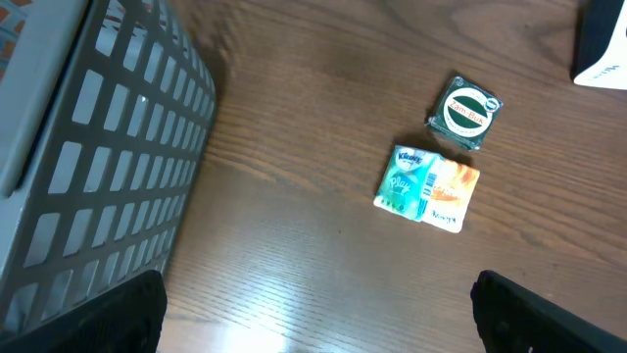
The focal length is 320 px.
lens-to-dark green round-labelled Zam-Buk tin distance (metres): 0.36
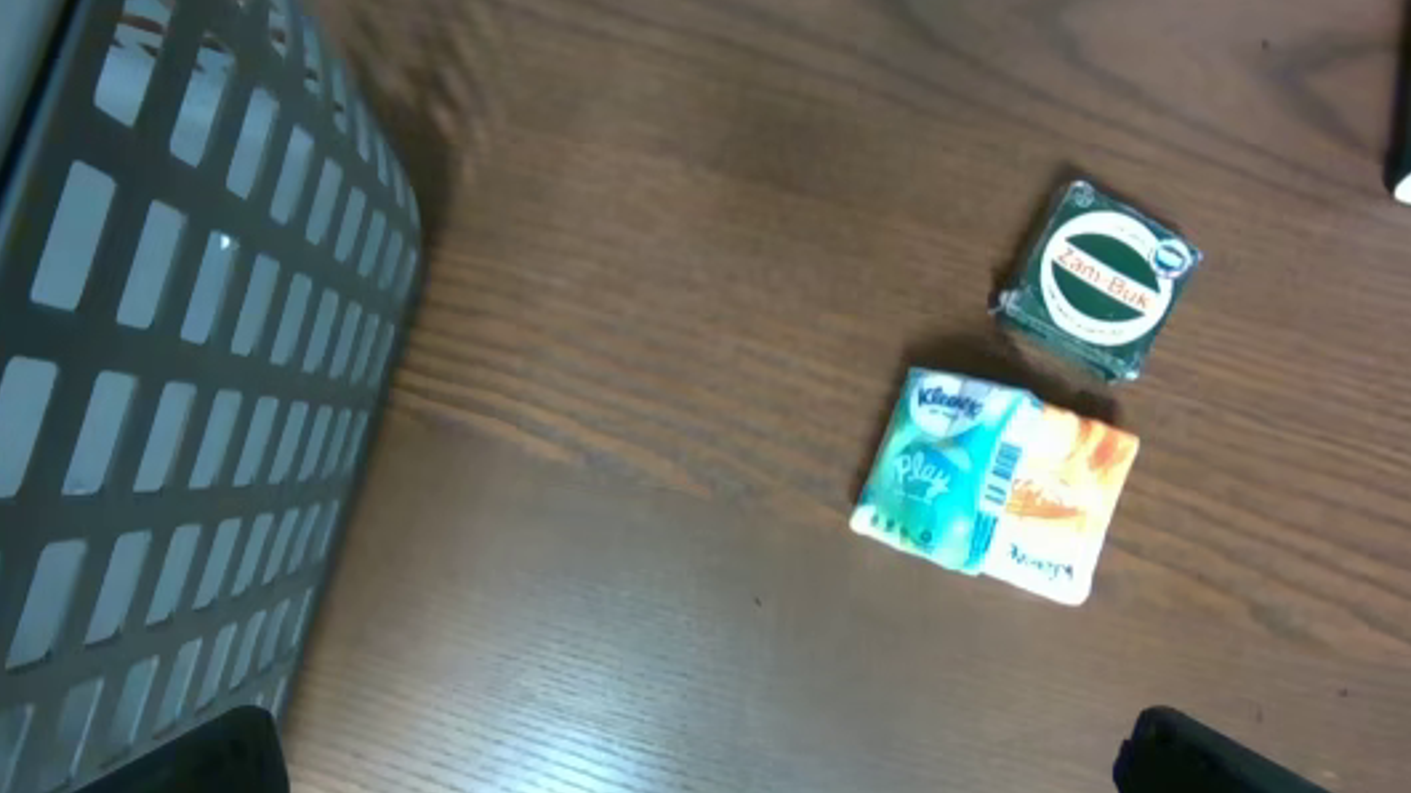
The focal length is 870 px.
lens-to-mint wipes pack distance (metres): 0.34
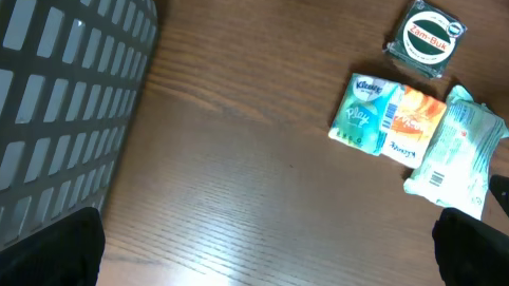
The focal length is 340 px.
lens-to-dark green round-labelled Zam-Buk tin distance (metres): 0.36
